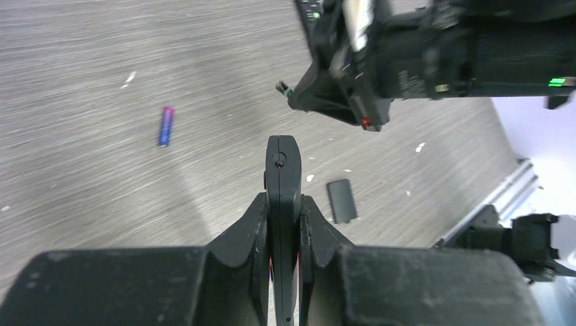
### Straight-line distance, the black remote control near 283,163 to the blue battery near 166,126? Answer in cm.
24.6 cm.

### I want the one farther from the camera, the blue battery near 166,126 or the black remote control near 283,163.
The blue battery.

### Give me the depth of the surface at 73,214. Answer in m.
0.270 m.

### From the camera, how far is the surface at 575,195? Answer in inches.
24.3 in.

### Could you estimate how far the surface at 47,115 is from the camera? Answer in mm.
274 mm.

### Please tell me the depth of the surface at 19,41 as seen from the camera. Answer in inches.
10.8 in.

